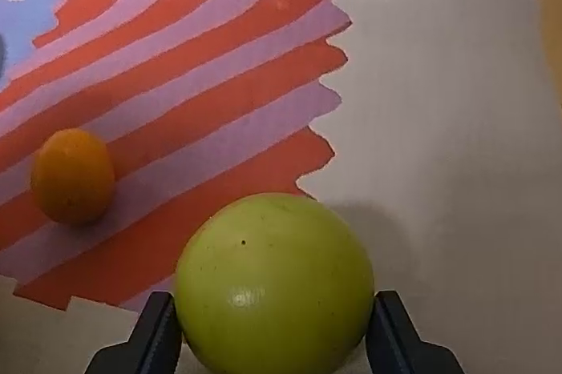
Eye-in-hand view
(1) Looking at the large green apple at 272,285, how wide is it, in cm? No need to be exact.
Solution: Around 5 cm.
